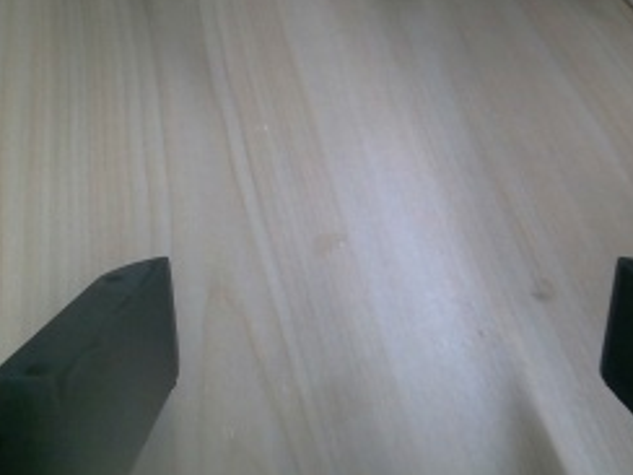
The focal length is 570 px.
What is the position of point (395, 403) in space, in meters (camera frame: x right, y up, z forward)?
(0.018, -0.038, 0.127)

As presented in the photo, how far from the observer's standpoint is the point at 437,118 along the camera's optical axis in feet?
0.56

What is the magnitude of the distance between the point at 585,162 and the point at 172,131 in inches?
4.83

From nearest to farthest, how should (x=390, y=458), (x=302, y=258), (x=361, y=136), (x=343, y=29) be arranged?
(x=390, y=458)
(x=302, y=258)
(x=361, y=136)
(x=343, y=29)

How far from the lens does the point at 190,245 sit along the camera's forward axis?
15.3cm

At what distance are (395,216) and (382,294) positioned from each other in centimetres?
2.4

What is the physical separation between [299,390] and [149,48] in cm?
13.1

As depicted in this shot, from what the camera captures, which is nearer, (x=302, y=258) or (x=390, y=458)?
(x=390, y=458)

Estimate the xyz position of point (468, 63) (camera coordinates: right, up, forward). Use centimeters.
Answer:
(5.0, 5.7, 18.3)

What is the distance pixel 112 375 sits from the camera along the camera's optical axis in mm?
72

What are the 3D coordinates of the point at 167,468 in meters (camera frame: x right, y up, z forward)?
(-0.033, -0.051, 0.123)

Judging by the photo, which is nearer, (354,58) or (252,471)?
(252,471)

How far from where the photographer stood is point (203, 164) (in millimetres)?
167

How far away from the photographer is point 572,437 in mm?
121

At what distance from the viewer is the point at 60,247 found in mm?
155

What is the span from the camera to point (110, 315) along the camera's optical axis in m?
0.07

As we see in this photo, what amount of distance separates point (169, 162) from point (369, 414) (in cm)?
9.3

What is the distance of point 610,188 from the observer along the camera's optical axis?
154 mm

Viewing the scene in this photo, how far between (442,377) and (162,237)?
8.2cm

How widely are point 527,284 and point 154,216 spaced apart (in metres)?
0.10

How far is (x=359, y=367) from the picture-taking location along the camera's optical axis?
13.2cm

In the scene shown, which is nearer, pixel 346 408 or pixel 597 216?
pixel 346 408

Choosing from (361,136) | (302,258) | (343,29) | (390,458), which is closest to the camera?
(390,458)
